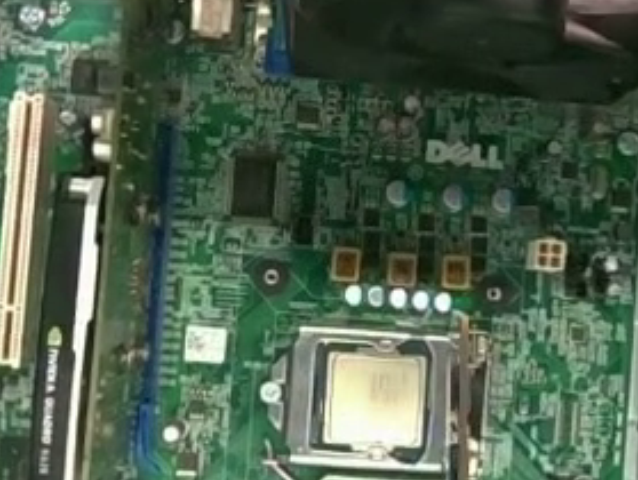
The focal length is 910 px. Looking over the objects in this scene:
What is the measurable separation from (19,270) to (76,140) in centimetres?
4.6

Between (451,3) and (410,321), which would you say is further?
(410,321)

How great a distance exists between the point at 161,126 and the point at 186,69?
0.032 meters

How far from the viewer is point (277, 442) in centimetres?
30.2

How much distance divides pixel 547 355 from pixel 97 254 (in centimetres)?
15.5

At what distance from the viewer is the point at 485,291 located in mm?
305

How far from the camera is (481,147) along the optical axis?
30.8cm

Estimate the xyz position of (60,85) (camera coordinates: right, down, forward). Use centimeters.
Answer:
(-8.4, -5.0, 30.7)

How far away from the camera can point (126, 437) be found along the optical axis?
0.895 feet

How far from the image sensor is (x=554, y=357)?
0.998 feet

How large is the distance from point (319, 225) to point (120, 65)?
0.095 m

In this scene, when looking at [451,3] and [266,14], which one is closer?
[451,3]

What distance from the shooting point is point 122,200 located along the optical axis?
0.242m

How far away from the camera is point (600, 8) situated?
6.96 inches

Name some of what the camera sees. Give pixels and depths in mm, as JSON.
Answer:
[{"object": "single processor", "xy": [373, 398], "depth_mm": 297}]

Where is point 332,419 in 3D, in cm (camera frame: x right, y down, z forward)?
(0.5, 5.9, 29.7)

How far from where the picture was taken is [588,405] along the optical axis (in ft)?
0.996

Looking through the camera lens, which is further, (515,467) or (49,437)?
(515,467)
